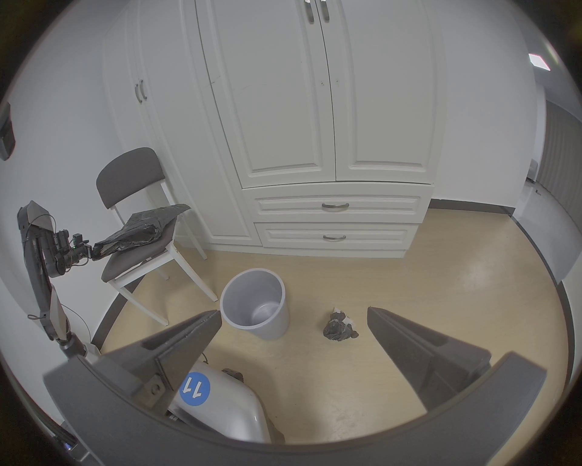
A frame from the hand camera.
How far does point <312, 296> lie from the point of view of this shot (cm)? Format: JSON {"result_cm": 70.0}
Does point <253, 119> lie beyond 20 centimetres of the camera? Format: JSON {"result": true}
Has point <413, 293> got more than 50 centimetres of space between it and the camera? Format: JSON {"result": true}
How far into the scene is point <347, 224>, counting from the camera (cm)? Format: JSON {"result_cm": 67.7}
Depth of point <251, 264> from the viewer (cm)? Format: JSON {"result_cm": 91.7}
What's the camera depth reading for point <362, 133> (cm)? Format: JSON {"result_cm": 43.0}
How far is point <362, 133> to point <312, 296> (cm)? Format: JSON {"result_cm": 69.1}
